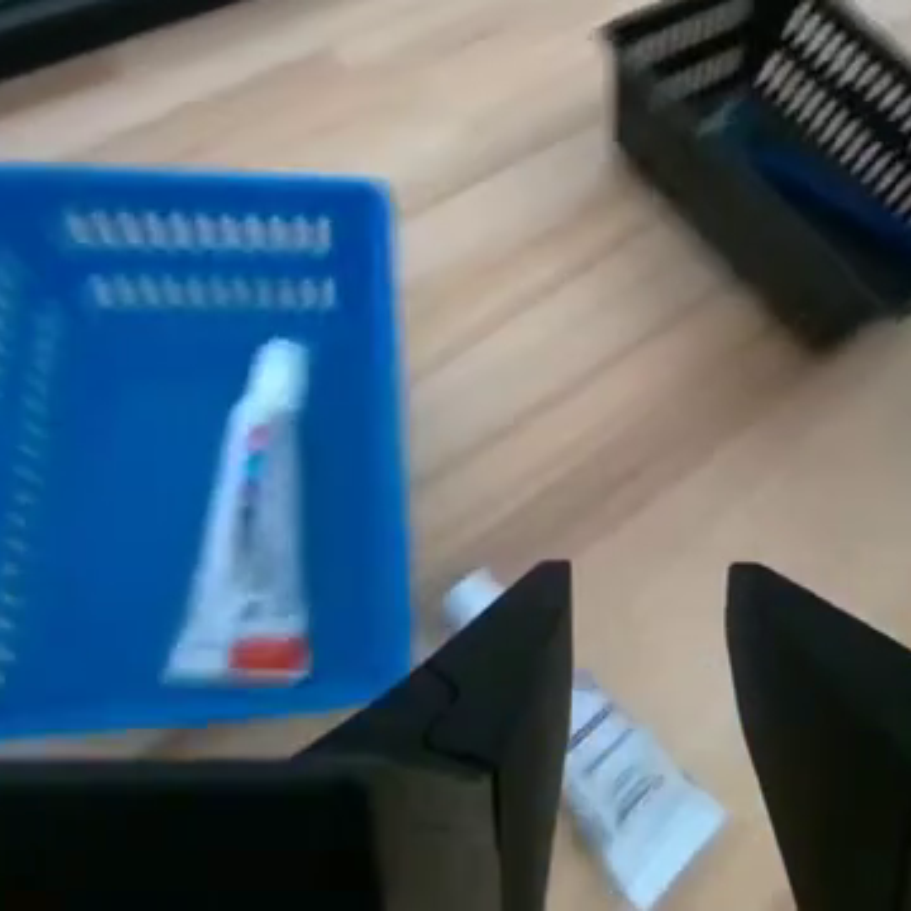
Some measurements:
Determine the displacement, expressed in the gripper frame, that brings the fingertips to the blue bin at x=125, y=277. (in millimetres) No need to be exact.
left by 154 millimetres, up by 23 millimetres, forward by 165 millimetres
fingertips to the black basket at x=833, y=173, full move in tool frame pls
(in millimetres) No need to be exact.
right by 104 millimetres, up by 52 millimetres, forward by 294 millimetres
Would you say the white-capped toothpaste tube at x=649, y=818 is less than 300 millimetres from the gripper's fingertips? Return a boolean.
true
